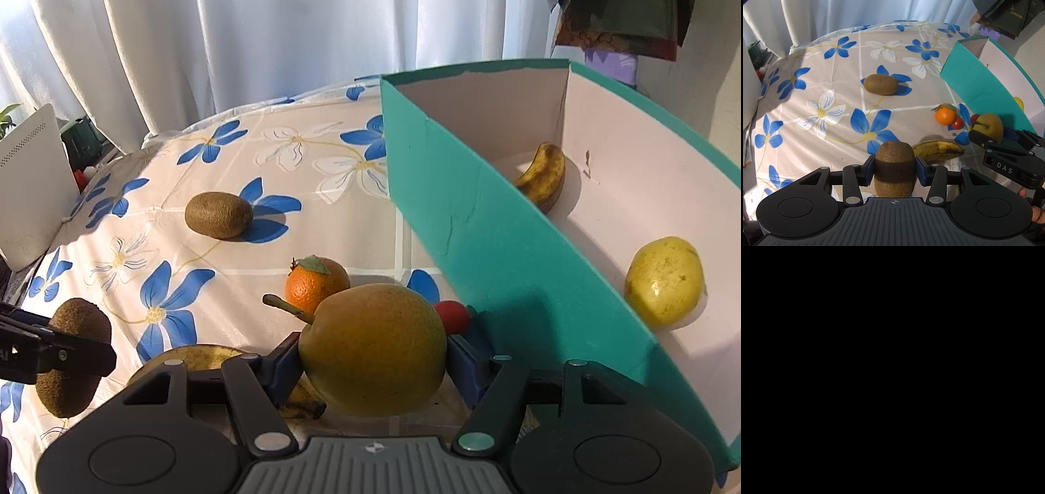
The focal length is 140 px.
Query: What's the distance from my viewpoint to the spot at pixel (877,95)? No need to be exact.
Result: It's roughly 0.28 m from the lens.
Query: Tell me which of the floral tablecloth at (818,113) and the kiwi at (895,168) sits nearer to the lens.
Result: The kiwi is closer.
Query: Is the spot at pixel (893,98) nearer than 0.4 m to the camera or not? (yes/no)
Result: yes
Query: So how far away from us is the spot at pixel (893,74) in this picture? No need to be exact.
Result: The spot at pixel (893,74) sits about 0.31 m away.
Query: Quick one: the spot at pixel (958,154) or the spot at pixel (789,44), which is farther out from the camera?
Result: My answer is the spot at pixel (789,44).
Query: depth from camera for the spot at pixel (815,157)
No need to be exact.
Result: 0.22 m.
